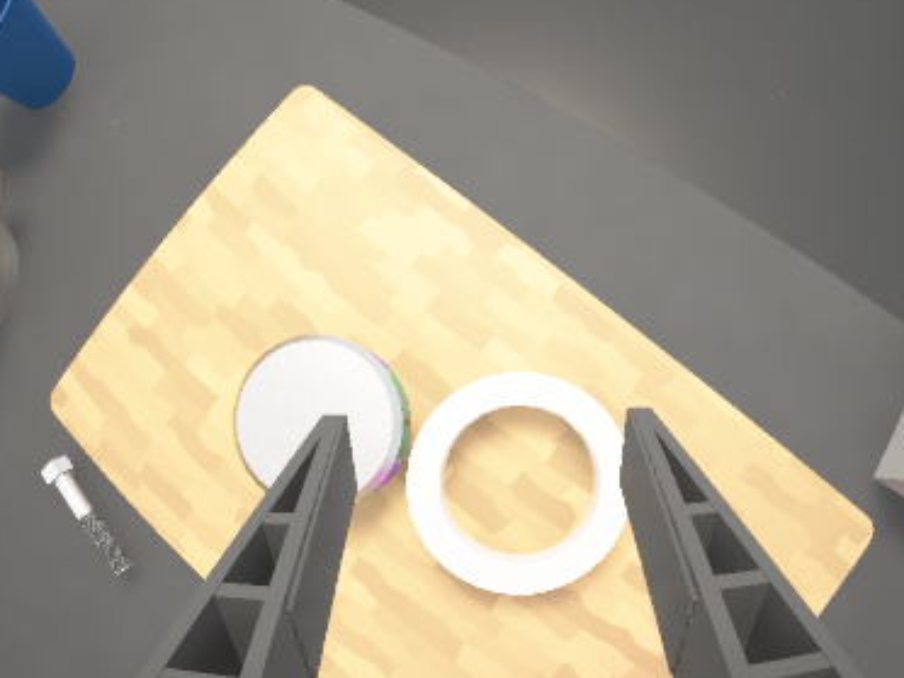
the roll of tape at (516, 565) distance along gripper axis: 14.1cm.
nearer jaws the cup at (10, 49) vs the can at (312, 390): The can.
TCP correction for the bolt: 22.1cm left, 17.8cm down.
